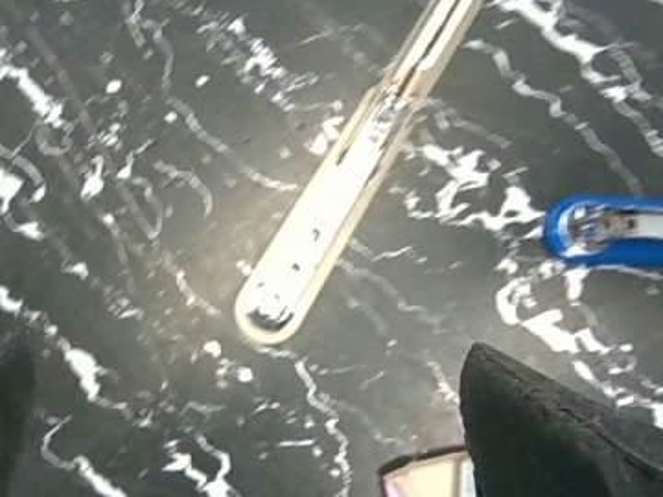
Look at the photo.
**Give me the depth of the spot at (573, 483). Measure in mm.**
Looks like 98 millimetres.

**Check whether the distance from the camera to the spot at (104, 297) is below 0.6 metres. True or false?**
True

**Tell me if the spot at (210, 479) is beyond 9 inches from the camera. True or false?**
True

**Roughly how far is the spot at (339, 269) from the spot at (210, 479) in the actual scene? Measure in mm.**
130 millimetres or so.

